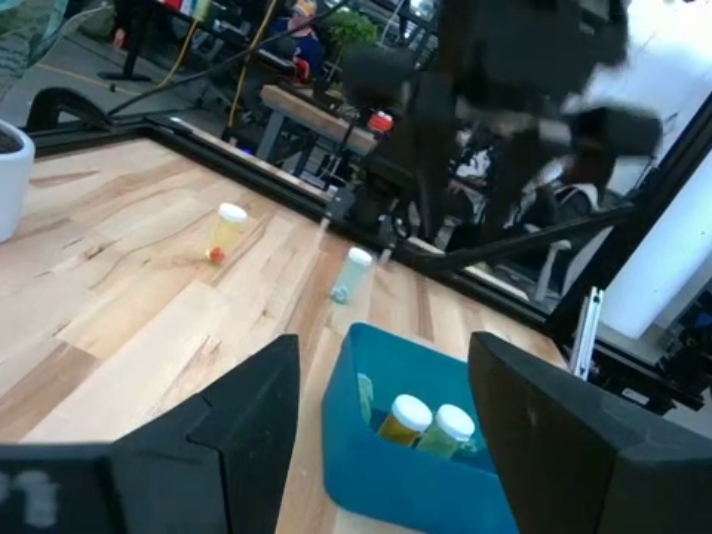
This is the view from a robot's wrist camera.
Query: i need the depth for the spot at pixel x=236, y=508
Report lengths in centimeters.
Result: 6.4 centimeters.
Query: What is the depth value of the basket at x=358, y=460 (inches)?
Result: 11.7 inches.
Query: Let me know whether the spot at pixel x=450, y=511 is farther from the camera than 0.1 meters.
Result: Yes.
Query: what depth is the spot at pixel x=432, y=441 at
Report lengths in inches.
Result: 13.0 inches.
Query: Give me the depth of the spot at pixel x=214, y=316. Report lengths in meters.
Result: 0.426 meters.
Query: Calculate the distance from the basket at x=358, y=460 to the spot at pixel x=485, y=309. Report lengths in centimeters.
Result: 53.2 centimeters.
